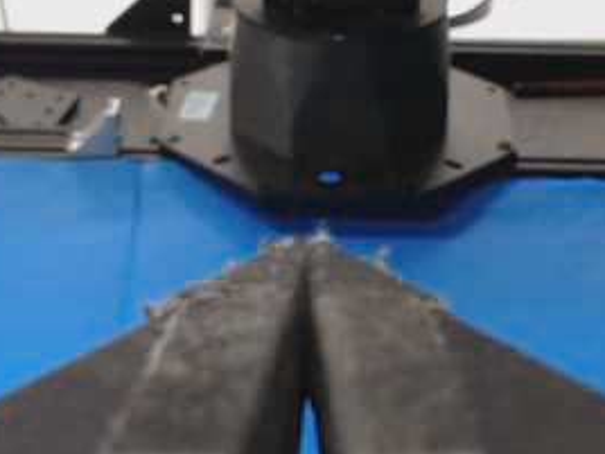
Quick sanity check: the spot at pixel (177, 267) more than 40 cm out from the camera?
yes
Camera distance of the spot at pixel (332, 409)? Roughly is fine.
about 11 cm
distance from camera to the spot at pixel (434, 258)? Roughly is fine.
about 77 cm
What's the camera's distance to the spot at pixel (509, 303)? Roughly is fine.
about 74 cm
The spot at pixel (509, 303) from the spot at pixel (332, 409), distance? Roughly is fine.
about 63 cm
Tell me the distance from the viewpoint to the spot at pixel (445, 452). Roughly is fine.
about 9 cm
